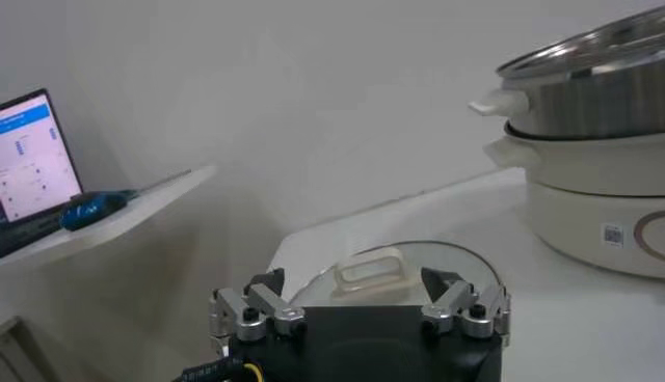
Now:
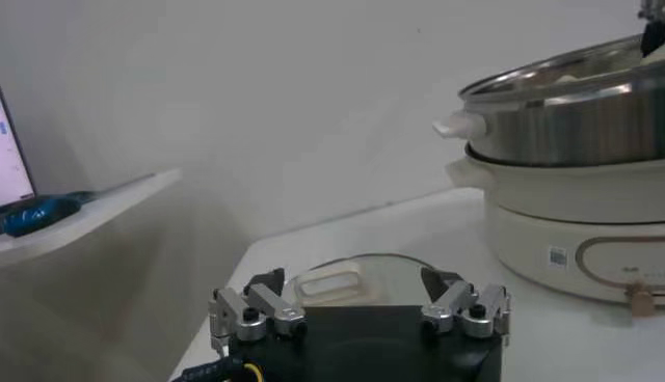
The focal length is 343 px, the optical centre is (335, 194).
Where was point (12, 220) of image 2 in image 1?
[69, 215]
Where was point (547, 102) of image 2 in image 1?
[595, 70]
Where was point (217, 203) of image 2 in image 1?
[251, 198]
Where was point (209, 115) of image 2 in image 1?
[240, 111]
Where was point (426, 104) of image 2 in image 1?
[458, 88]
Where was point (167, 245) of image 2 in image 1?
[205, 240]
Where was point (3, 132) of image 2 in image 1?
[53, 137]
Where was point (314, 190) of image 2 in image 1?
[345, 181]
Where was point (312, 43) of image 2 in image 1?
[339, 33]
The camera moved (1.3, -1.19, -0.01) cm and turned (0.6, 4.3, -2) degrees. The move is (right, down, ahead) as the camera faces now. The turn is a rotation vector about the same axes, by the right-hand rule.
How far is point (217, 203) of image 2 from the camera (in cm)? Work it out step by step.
Match in image 1: (251, 198)
Lens distortion: small
Corrected for the turn = (251, 198) rotated by (-0.6, -4.3, 2) degrees = (223, 198)
Shift in x = 223 - 217 = 6 px, too small to triangulate
Depth: about 76.3 cm
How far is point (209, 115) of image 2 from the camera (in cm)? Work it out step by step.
Match in image 1: (240, 111)
Lens distortion: small
Corrected for the turn = (240, 111) rotated by (-0.6, -4.3, 2) degrees = (215, 109)
Shift in x = 215 - 209 = 6 px, too small to triangulate
Depth: about 70.9 cm
